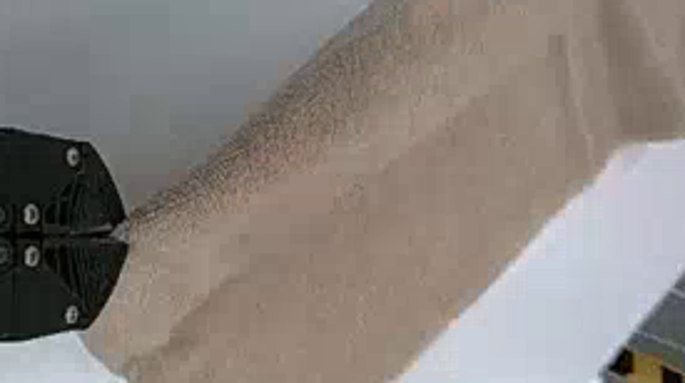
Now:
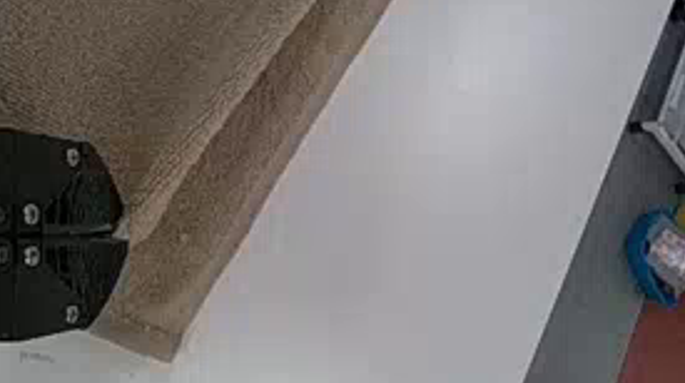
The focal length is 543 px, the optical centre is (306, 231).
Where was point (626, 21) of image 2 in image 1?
[635, 295]
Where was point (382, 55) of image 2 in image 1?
[468, 307]
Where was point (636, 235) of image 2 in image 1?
hidden
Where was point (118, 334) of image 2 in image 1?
out of view
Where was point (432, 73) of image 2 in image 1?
[494, 321]
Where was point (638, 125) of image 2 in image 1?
hidden
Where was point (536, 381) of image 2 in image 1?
out of view
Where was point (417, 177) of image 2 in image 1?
out of view
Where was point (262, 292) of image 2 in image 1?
out of view
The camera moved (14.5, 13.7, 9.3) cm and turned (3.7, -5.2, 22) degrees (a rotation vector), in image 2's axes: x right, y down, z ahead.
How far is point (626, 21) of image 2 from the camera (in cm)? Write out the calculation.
Match in image 1: (635, 295)
Lens distortion: small
With the camera's turn undone = (635, 295) rotated by (-3.7, 5.2, -22) degrees = (713, 188)
Shift in y = 188 - 21 = 167 px
Pixels from centre = 188 - 231 = -43 px
Depth = (focal length * move down - pixels from centre * move ahead) / shift = (543 * 13.7 - (-43) * 9.3) / 167 = (7439.1 - (-399.9)) / 167 = 7839 / 167 = 46.9 cm
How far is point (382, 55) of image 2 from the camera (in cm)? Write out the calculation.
Match in image 1: (468, 307)
Lens distortion: small
With the camera's turn undone = (468, 307) rotated by (-3.7, 5.2, -22) degrees = (548, 267)
Shift in y = 267 - 55 = 212 px
Pixels from centre = 267 - 231 = 36 px
Depth = (focal length * move down - pixels from centre * move ahead) / shift = (543 * 13.7 - 36 * 9.3) / 212 = (7439.1 - 334.8) / 212 = 7104.3 / 212 = 33.5 cm
